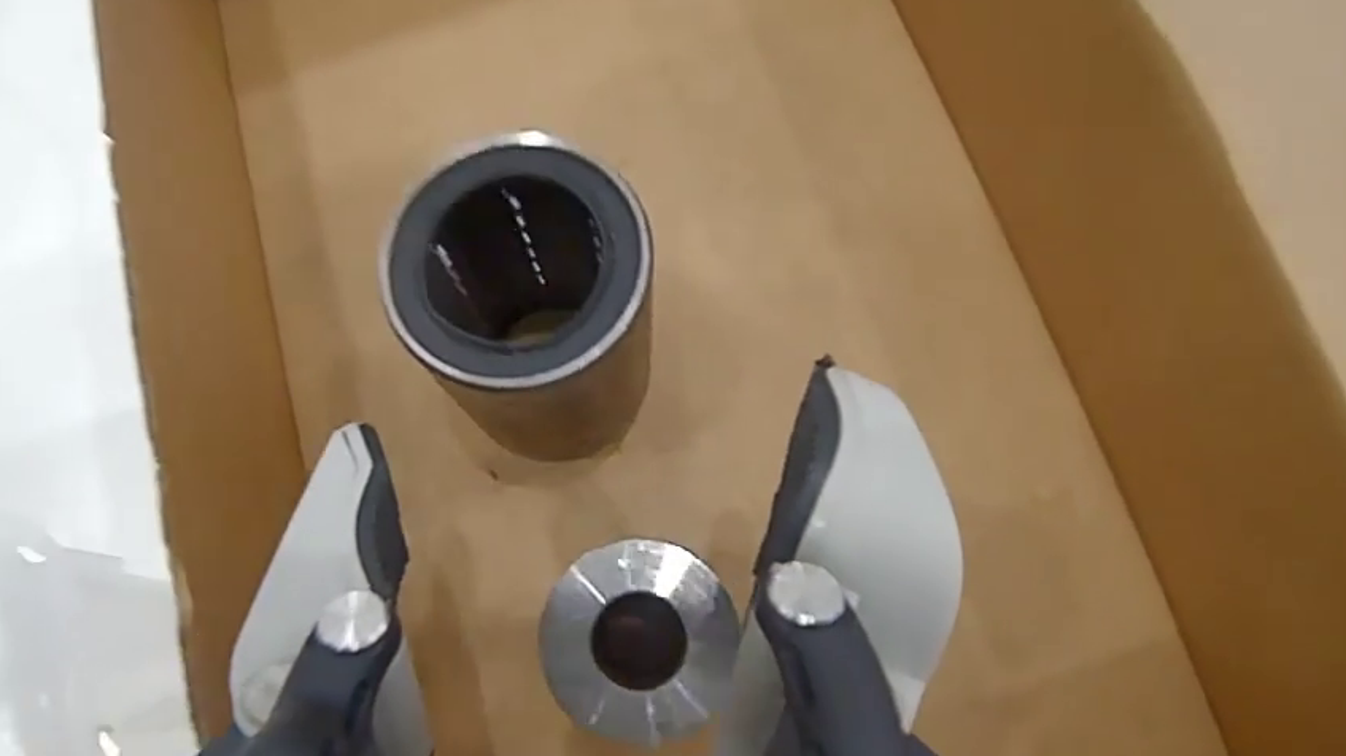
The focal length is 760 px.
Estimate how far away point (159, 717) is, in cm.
19.7
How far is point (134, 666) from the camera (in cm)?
20.0
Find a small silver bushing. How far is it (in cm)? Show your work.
Pixel: (641, 640)
Opposite edges: (617, 739), (659, 540)
Apparent size = sqrt((659 - 617)^2 + (739 - 540)^2) = 203 px
Physical size: about 3.7 cm
Distance from the camera = focal length * physical size / apparent size = 760 * 3.7 / 203 = 13.9 cm
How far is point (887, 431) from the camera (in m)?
0.101
